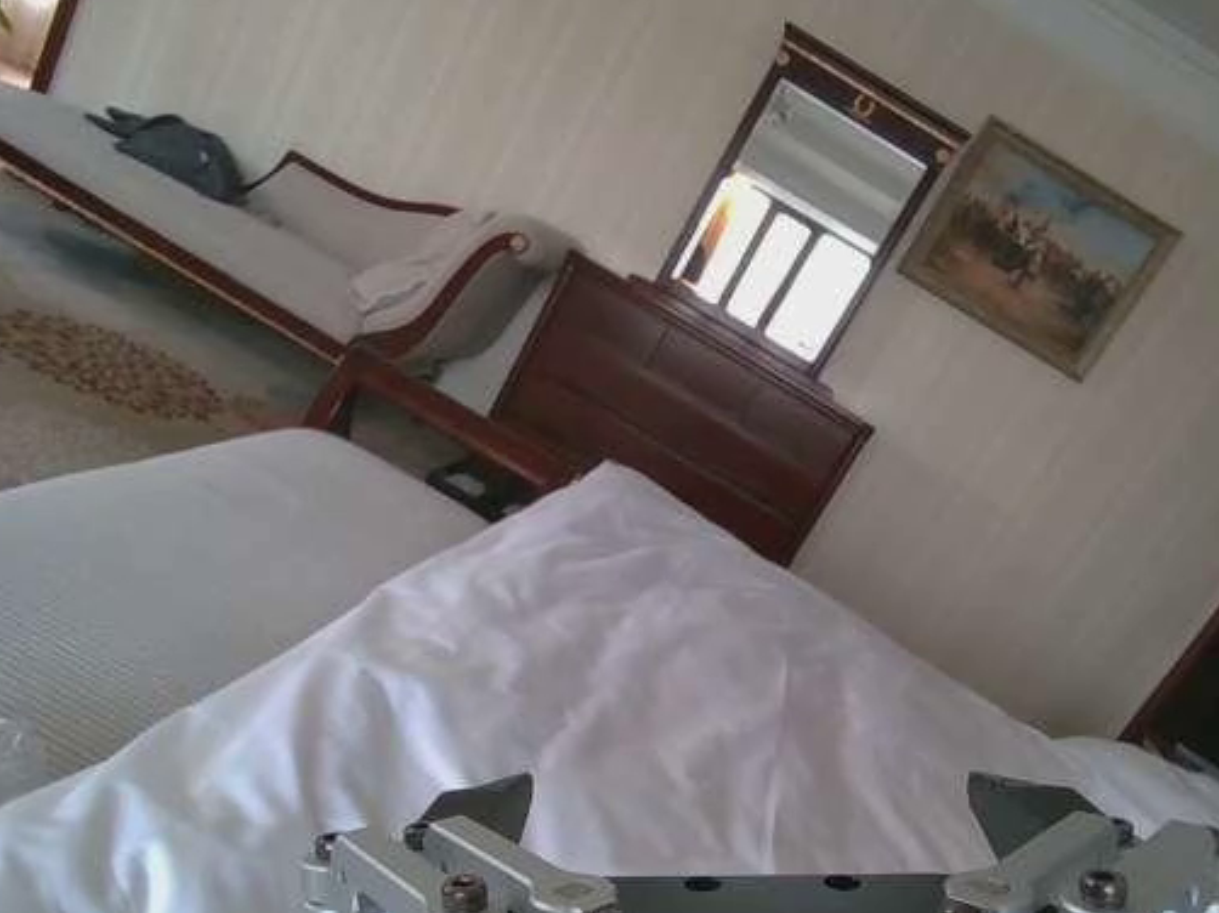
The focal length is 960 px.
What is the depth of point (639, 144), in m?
3.40
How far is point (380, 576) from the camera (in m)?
1.28
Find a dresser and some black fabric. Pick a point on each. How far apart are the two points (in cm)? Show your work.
Dresser: pixel (625, 377), depth: about 317.5 cm
Black fabric: pixel (188, 154), depth: about 319.9 cm
Offset in the image plane: about 166.1 cm
Depth offset = 319.9 - 317.5 = 2.4 cm
Straight-line distance = sqrt(offset in the image plane^2 + depth offset^2) = sqrt(166.1^2 + 2.4^2) = 166.1 cm
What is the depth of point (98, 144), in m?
2.99
